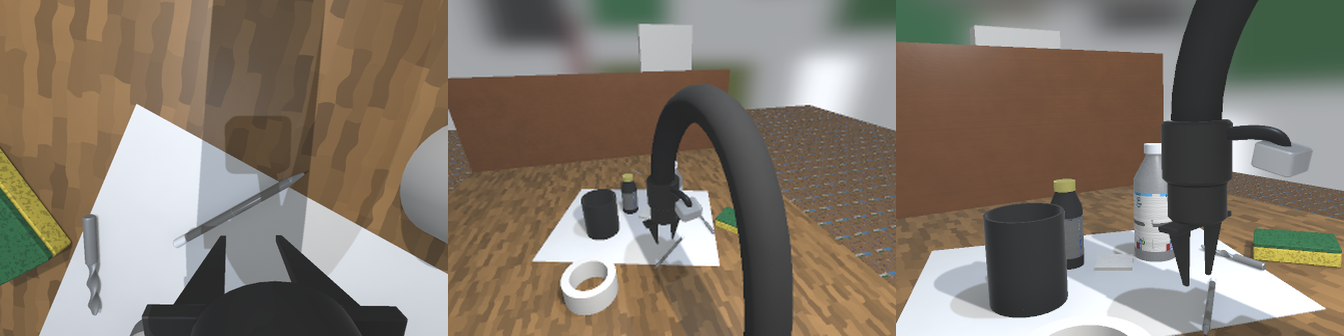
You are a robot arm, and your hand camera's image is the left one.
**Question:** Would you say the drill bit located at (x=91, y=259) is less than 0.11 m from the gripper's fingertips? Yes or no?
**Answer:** No.

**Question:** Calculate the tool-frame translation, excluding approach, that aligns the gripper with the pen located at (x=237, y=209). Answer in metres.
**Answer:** 0.009 m to the left / 0.011 m up.

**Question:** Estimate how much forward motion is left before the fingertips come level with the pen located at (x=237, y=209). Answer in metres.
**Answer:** 0.025 m.

